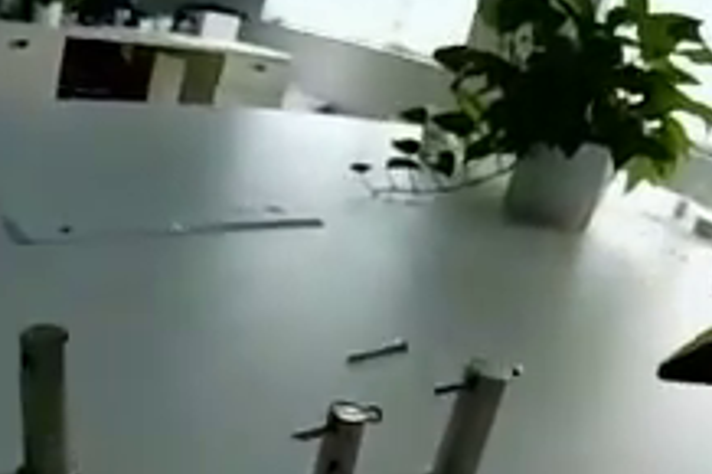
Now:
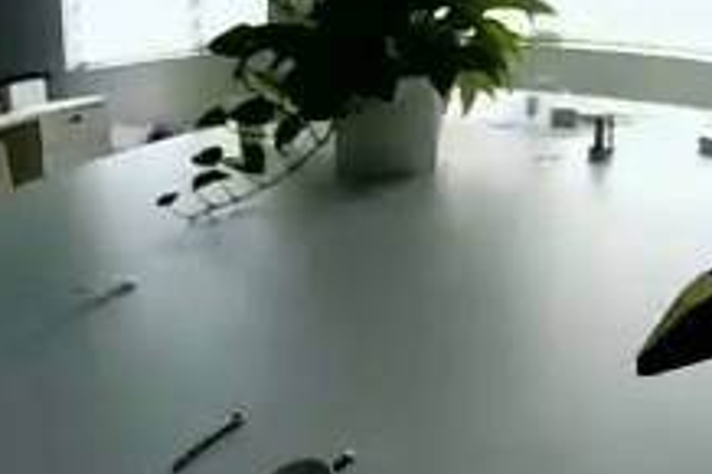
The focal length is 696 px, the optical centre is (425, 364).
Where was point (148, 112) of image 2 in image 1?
[324, 87]
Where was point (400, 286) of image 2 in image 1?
[538, 305]
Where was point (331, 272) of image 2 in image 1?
[485, 275]
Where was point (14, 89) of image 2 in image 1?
[209, 18]
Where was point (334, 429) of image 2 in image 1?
hidden
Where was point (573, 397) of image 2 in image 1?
[651, 425]
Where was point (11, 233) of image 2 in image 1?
[208, 143]
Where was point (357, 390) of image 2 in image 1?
[492, 361]
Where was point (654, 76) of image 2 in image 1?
out of view
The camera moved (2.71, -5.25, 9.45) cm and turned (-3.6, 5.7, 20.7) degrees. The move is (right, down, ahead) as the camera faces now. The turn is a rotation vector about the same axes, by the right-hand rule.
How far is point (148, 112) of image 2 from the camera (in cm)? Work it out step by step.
Same point in image 1: (324, 87)
Lens distortion: too large to triangulate
Depth ≈ 343.0 cm
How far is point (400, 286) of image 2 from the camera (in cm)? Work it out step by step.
Same point in image 1: (538, 305)
Lens distortion: small
Without the rotation = (538, 305) rotated by (3.6, -5.7, -20.7) degrees = (434, 238)
Parallax in y = 238 - 286 = -48 px
Pixels from centre = 238 - 364 = -126 px
Depth = (focal length * move down - pixels from centre * move ahead) / parallax = (696 * (-5.25) - (-126) * 9.45) / (-48) = (-3654 - (-1190.7)) / (-48) = -2463.3 / (-48) = 51.3 cm
